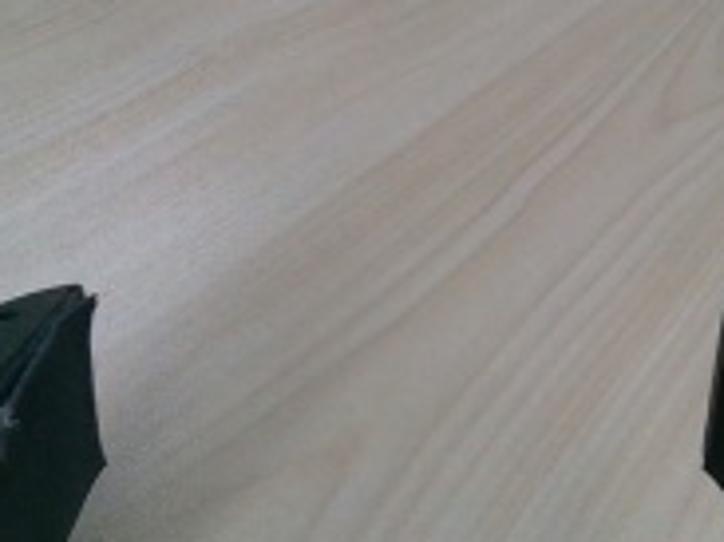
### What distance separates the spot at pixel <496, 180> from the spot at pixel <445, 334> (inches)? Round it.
Looks like 2 in.

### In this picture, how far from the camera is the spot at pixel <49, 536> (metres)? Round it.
About 0.08 m.

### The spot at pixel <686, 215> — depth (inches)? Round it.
It's roughly 9 in from the lens.

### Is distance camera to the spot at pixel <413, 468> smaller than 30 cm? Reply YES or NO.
YES

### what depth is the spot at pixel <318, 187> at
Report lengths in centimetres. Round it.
It's 17 cm away.

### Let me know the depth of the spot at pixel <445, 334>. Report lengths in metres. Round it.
About 0.17 m from the camera.

